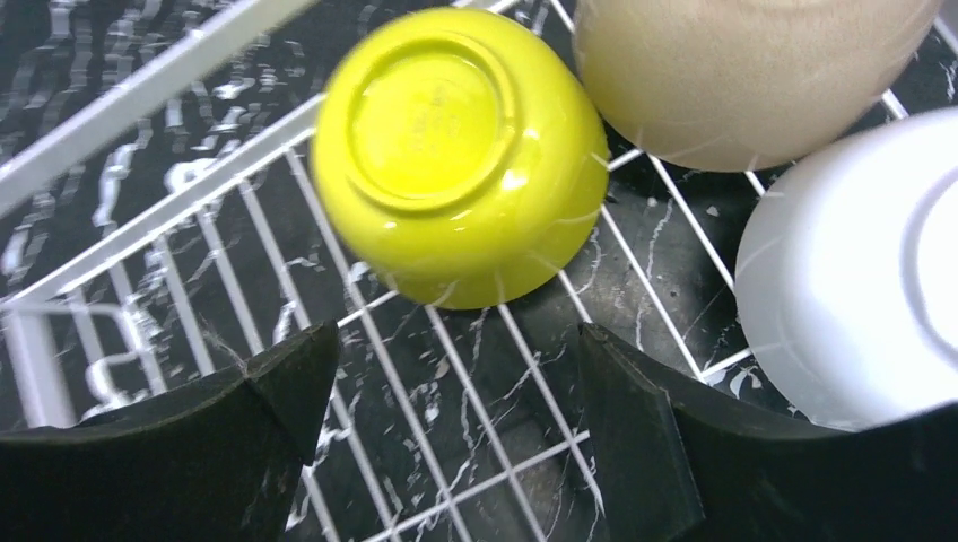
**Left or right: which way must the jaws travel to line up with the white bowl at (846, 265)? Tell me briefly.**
From what I can see, right.

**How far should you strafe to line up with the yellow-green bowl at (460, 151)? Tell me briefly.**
Estimate: 0.1 in to the right.

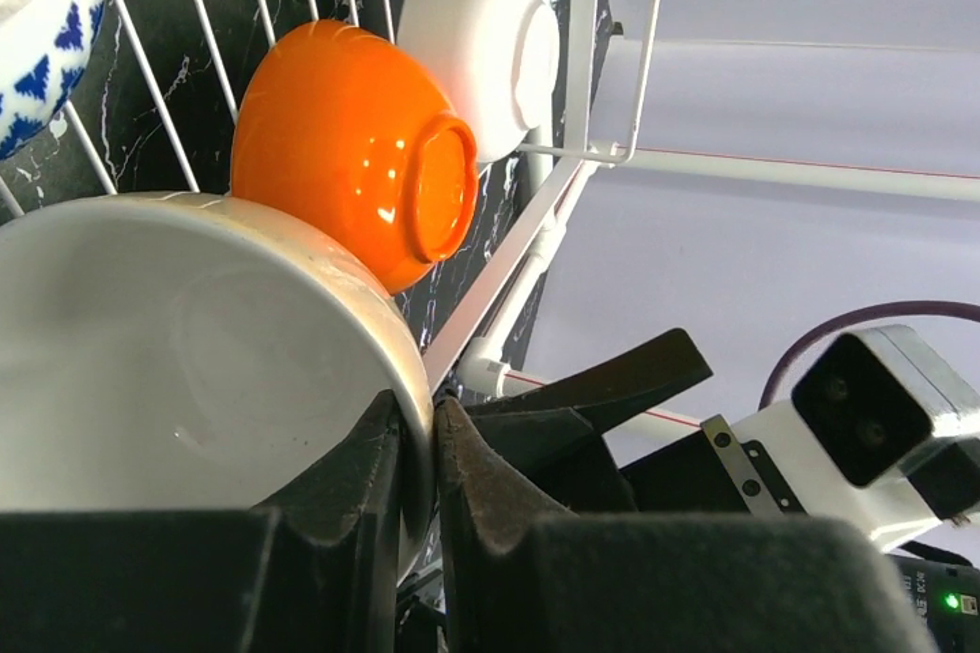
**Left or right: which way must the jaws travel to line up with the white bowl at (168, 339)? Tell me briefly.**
From what I can see, left.

